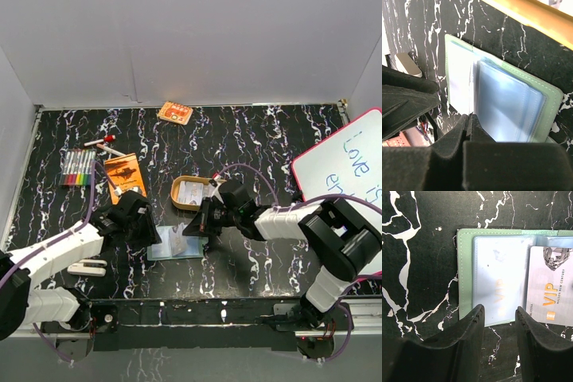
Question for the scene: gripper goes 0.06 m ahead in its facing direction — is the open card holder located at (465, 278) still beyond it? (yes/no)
No
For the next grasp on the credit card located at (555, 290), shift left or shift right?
right
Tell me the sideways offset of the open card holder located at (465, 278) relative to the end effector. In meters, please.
left by 0.030
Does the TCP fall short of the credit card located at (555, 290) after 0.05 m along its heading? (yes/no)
No
